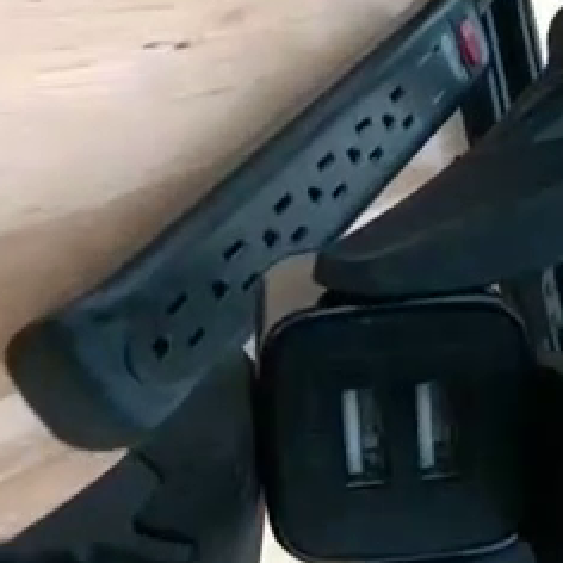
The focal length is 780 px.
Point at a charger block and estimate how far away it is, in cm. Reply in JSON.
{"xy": [392, 432], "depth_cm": 9.0}
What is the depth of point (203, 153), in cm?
29.1
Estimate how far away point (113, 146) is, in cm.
26.0
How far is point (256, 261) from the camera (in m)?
0.259
